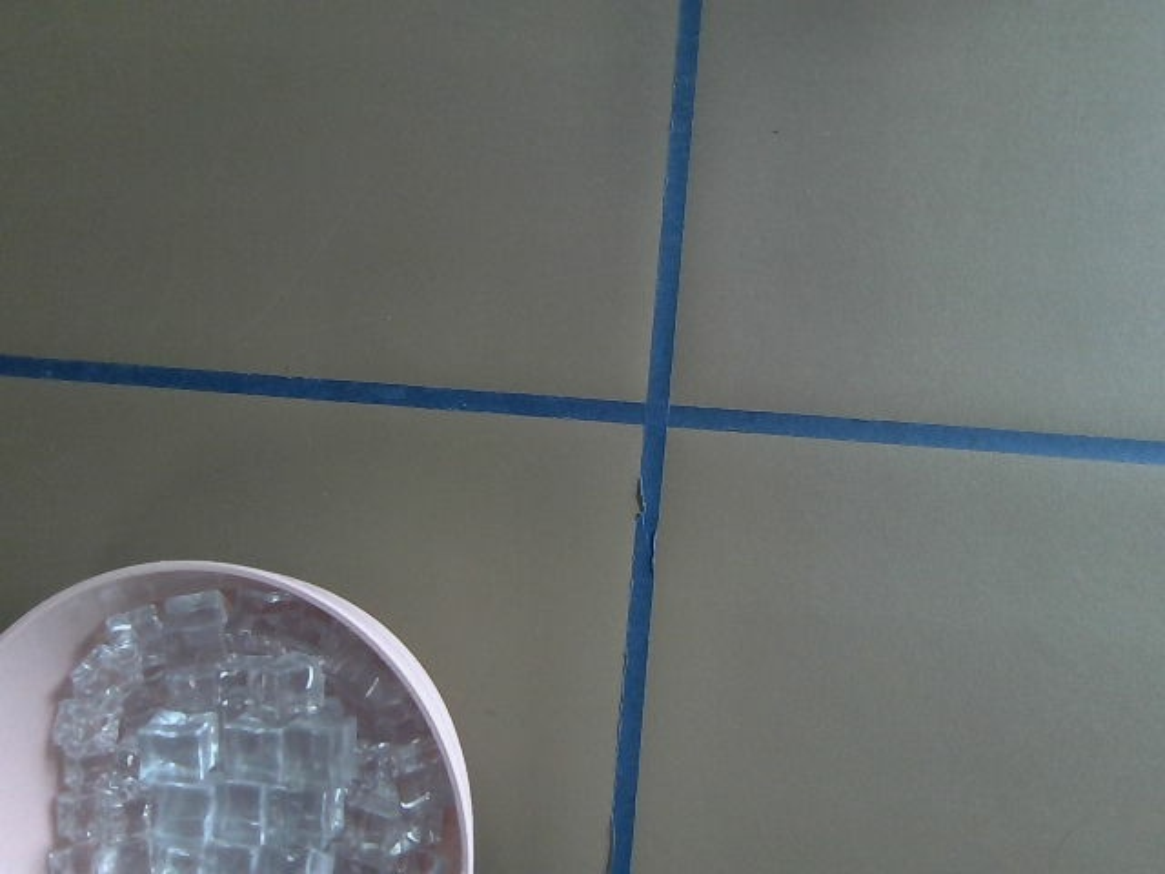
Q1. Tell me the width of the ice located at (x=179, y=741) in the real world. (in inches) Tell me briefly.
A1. Looks like 1.2 in.

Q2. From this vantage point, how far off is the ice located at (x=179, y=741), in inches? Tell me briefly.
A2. Somewhere near 12.9 in.

